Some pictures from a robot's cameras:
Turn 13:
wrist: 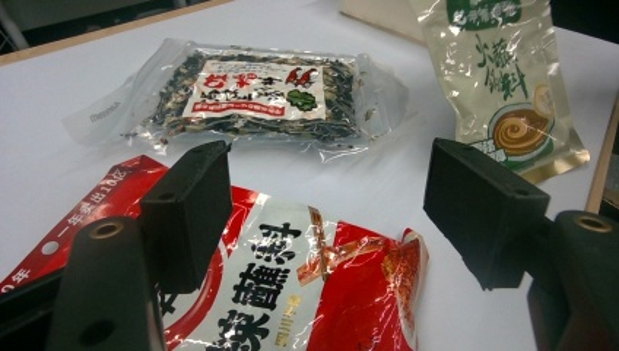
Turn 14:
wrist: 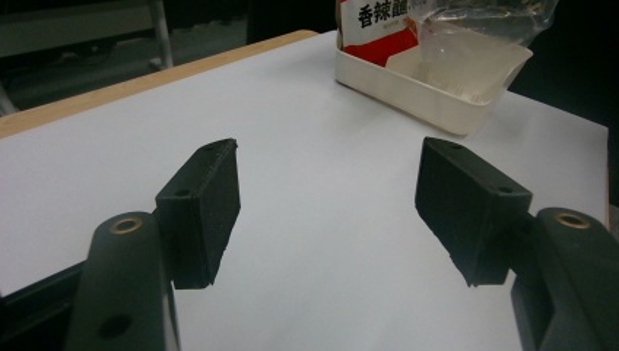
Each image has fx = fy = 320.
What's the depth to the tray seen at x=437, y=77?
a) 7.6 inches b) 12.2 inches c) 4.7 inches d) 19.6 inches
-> d) 19.6 inches
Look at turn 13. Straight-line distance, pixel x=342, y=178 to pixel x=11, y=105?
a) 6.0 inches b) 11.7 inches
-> b) 11.7 inches
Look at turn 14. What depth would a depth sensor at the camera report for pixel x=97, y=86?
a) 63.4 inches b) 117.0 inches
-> a) 63.4 inches
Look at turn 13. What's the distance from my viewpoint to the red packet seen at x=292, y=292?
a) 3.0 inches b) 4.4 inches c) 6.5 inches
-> c) 6.5 inches
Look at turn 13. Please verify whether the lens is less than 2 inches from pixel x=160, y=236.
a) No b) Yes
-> a) No
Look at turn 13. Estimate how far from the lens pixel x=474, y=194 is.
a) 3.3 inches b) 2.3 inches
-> a) 3.3 inches
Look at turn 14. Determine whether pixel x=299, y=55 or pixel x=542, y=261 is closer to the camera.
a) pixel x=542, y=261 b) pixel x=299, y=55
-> a) pixel x=542, y=261
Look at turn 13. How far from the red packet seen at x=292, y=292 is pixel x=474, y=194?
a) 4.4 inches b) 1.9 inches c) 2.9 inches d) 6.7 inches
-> a) 4.4 inches
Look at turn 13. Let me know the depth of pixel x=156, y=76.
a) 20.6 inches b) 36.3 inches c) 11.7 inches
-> c) 11.7 inches
